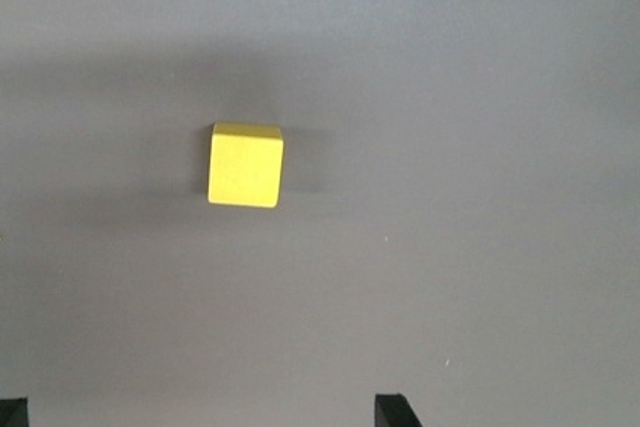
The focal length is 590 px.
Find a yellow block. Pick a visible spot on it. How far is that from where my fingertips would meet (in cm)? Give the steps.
Where the fingertips would meet: pixel (202, 406), depth ≈ 16.4 cm
Yellow block: pixel (247, 165), depth ≈ 41.3 cm
Forward = object depth - fingertip depth = 41.3 - 16.4 = 24.9 cm
Right of the fingertips ≈ 1.5 cm
Down from the fingertips ≈ -7.9 cm
Total distance = √(forward² + right² + down²) = √(24.9² + 1.5² + (-7.9)²) = 26.2 cm
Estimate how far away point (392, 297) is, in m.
0.491
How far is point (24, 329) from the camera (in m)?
0.505
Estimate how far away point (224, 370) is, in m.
0.515
